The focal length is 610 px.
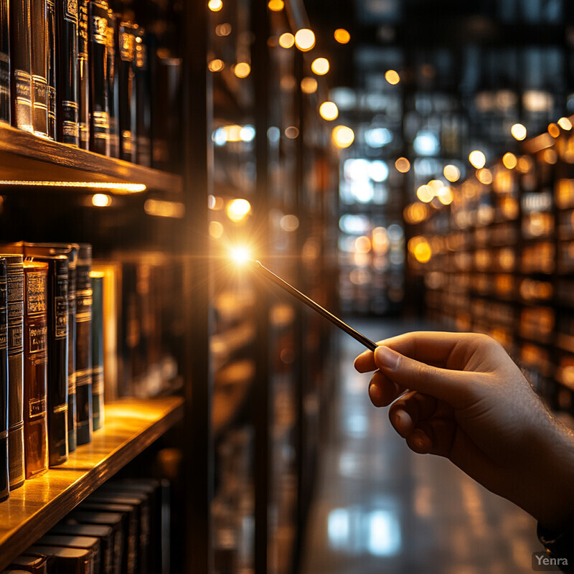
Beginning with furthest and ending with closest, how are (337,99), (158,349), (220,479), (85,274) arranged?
1. (337,99)
2. (220,479)
3. (158,349)
4. (85,274)

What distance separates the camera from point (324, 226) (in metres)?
6.15

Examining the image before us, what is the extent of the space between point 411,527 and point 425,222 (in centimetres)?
1255

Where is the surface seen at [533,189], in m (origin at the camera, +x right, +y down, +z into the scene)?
(2.87, -1.14, 7.11)

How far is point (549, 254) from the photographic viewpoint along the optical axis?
22.1 feet

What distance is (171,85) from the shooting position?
1.26 meters

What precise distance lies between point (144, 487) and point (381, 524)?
8.88ft

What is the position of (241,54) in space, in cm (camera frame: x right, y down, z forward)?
(-21, -105, 277)

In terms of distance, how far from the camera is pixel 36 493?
784mm

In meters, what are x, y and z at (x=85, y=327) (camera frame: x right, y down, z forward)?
(-0.33, 0.07, 1.01)

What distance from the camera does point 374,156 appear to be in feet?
51.0

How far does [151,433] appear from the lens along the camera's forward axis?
1099 millimetres

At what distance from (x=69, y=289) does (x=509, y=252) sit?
341 inches

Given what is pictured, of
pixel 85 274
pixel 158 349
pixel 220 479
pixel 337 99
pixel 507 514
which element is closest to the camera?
pixel 85 274

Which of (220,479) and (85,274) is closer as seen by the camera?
(85,274)

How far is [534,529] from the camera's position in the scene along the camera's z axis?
343 centimetres

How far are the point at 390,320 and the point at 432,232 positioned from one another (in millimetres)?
2430

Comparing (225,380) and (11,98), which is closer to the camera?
(11,98)

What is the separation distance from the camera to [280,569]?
2.56 meters

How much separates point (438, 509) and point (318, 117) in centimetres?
371

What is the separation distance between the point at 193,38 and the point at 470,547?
3037 mm

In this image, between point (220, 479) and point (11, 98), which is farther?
point (220, 479)

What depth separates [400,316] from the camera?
15.7 m
